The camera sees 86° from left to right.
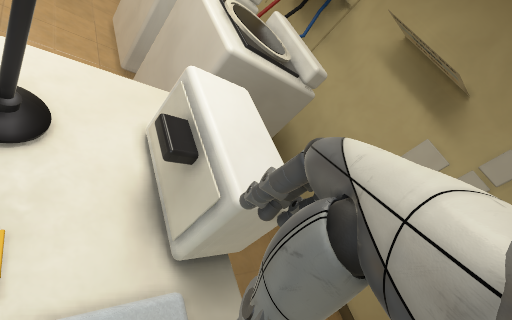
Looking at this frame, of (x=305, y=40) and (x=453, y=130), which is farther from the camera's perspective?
(x=305, y=40)

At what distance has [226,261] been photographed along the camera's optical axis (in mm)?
774

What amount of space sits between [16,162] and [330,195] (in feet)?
2.330

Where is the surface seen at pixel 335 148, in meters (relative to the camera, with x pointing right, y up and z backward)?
(0.032, 0.005, -0.112)

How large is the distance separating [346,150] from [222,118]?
58.3cm

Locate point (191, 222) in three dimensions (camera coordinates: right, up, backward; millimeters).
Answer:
(-143, -138, -610)

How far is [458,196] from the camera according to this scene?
63 mm

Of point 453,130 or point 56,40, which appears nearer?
point 453,130

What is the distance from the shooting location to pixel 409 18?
2247 millimetres

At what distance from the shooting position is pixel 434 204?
63 millimetres

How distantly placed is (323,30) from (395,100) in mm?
1116

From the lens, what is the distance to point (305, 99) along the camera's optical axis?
5.986 feet

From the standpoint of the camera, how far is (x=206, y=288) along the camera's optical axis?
684mm

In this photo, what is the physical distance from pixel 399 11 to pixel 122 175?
8.421ft

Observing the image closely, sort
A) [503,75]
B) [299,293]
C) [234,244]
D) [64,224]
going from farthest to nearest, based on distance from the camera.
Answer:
[503,75], [234,244], [64,224], [299,293]

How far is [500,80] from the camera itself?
1.798 m

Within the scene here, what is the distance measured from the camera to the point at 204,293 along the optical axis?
0.673m

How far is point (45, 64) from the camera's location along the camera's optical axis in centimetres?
77.7

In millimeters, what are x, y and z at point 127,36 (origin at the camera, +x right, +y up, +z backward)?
(-1084, 1042, -2325)

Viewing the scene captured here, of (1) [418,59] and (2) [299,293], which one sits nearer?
(2) [299,293]

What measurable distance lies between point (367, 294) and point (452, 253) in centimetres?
252.9

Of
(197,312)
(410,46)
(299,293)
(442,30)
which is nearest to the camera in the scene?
(299,293)

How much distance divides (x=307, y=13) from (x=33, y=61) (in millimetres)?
2853
